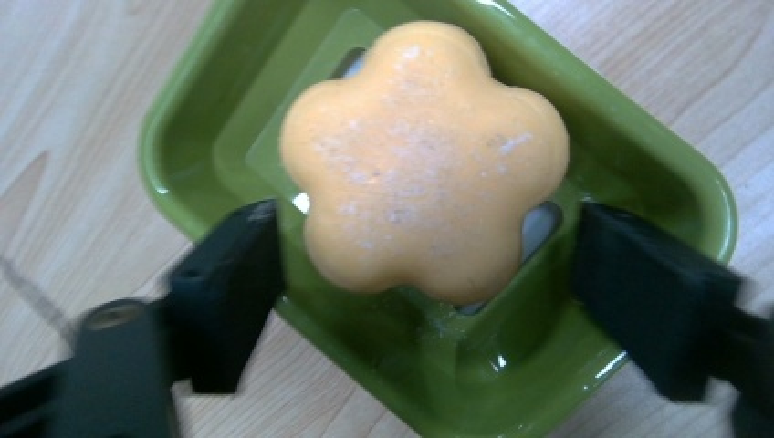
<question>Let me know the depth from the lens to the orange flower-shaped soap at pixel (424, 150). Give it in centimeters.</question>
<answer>roughly 8.3 cm</answer>
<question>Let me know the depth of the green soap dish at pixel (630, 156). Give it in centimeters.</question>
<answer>roughly 9.1 cm</answer>
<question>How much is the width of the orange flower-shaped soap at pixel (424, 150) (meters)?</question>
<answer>roughly 0.056 m</answer>
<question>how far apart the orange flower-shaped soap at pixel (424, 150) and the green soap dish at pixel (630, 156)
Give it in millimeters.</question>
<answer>roughly 49 mm</answer>
